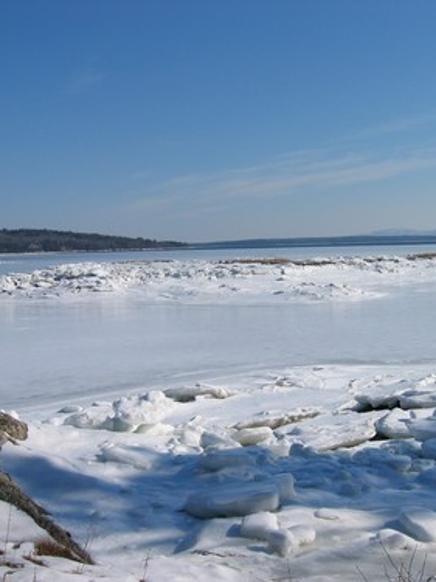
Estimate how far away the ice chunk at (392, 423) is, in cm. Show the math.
Opposite edges: (376, 423), (409, 423)
Physical size: about 28.2 cm
Size in the image = 409 - 376 = 33 px
Focal length: about 700 px
Distance = focal length * physical size / size in the image = 700 * 28.2 / 33 = 598.2 cm
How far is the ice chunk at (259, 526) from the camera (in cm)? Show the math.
Opposite edges: (240, 526), (279, 526)
Physical size: about 20.6 cm
Size in the image = 279 - 240 = 39 px
Distance = focal length * physical size / size in the image = 700 * 20.6 / 39 = 369.7 cm
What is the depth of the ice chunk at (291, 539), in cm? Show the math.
Opposite edges: (268, 544), (315, 536)
Physical size: about 23.9 cm
Size in the image = sqrt((315 - 268)^2 + (544 - 536)^2) = 48 px
Distance = focal length * physical size / size in the image = 700 * 23.9 / 48 = 348.5 cm
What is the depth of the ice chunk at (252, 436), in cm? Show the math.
Opposite edges: (231, 437), (274, 433)
Physical size: about 36.6 cm
Size in the image = sqrt((274 - 231)^2 + (437 - 433)^2) = 43 px
Distance = focal length * physical size / size in the image = 700 * 36.6 / 43 = 595.8 cm
